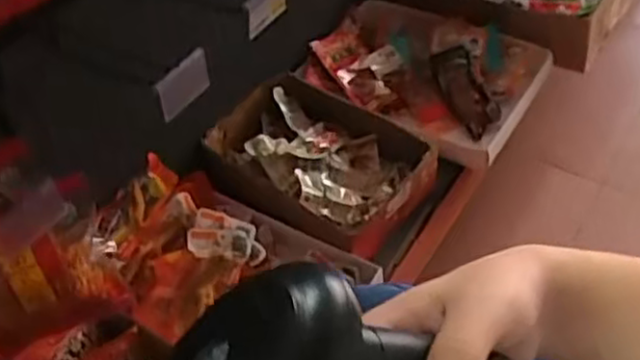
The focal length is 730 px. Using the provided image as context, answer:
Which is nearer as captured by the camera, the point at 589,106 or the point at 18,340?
the point at 18,340

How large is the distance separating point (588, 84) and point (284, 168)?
0.684 m

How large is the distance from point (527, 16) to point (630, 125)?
323mm

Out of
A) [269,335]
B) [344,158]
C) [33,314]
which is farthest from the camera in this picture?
[344,158]

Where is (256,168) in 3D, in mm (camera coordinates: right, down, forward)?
(-91, -16, 1045)

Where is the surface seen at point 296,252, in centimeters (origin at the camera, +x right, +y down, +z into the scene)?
(-3.2, 9.9, 98.7)

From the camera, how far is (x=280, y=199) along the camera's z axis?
1.022 metres

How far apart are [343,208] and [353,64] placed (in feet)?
0.975

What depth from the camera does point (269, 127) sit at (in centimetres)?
114.3

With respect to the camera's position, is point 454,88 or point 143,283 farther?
point 454,88

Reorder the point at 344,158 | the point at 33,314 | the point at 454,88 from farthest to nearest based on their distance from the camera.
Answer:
the point at 454,88, the point at 344,158, the point at 33,314

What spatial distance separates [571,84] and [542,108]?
0.086 metres

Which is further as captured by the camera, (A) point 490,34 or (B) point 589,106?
(B) point 589,106

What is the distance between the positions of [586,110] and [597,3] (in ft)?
0.759

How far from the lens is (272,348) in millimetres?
212

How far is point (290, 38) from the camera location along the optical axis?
4.192 ft

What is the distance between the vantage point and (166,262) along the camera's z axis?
3.031 ft

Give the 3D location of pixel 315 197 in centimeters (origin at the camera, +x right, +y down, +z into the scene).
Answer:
(-0.6, 2.5, 100.8)

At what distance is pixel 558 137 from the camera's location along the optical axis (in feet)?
4.407

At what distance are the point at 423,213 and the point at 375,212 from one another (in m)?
0.132

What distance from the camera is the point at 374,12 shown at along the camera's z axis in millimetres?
1297

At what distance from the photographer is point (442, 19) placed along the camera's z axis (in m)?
1.251

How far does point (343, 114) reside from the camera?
3.585 ft
